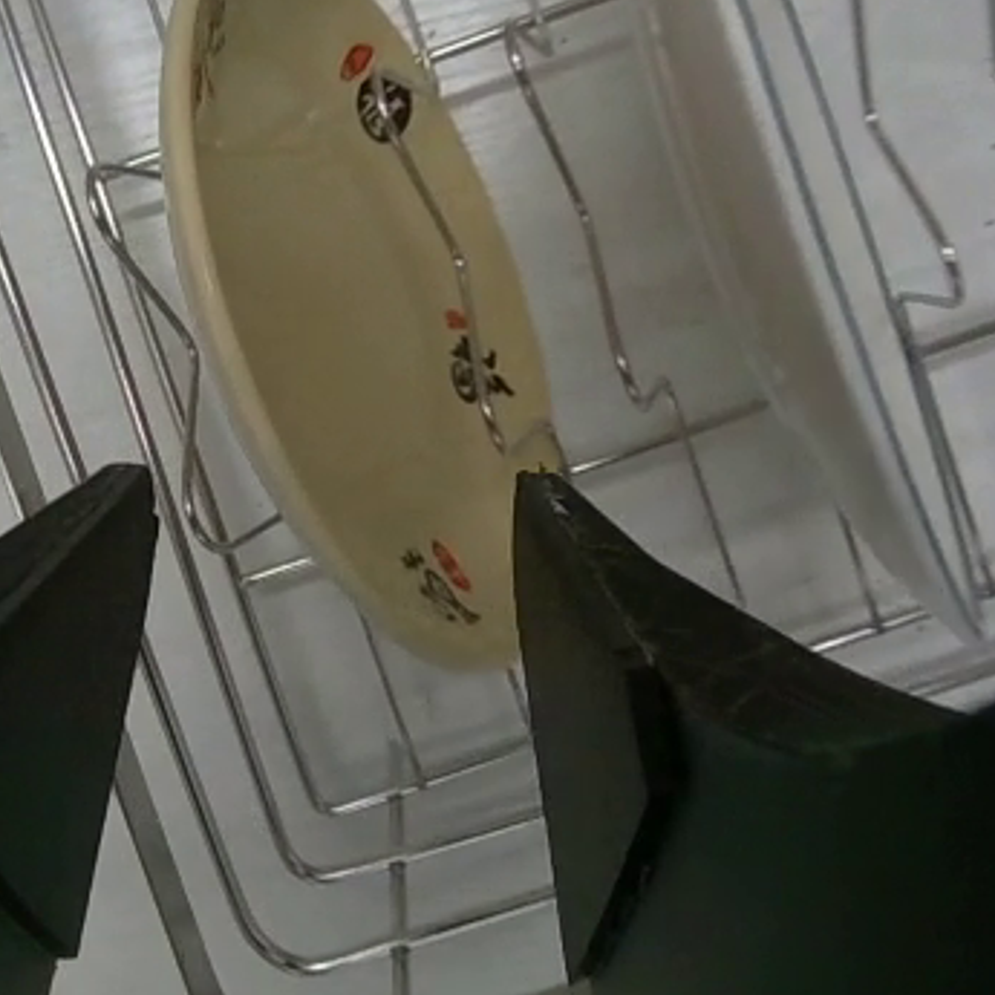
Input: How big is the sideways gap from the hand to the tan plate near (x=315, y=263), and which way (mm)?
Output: 5 mm to the left
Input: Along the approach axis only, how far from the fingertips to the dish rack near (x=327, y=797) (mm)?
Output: approx. 23 mm
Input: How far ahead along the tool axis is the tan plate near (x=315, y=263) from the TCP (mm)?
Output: approx. 69 mm
